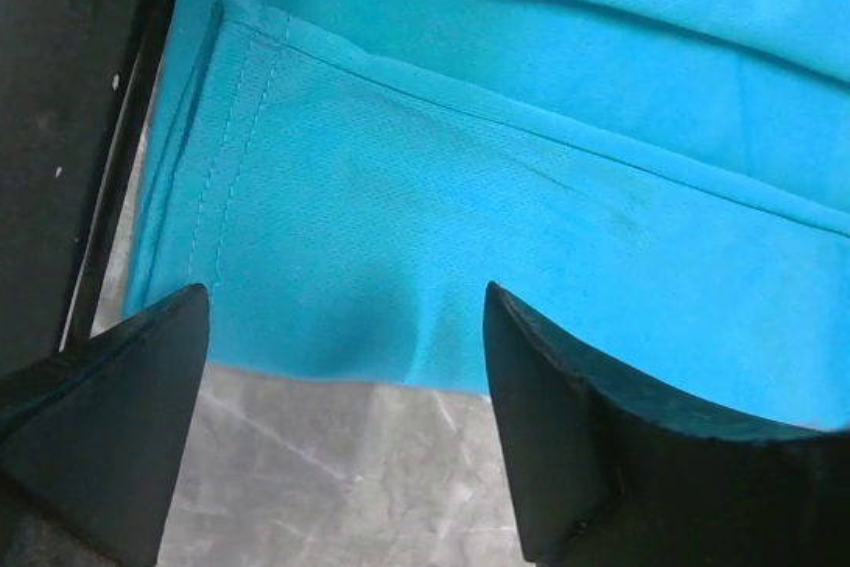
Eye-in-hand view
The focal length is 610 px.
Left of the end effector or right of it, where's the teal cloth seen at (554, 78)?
right

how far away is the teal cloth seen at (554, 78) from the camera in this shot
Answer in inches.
6.9 inches

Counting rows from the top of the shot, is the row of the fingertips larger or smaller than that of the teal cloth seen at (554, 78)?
larger

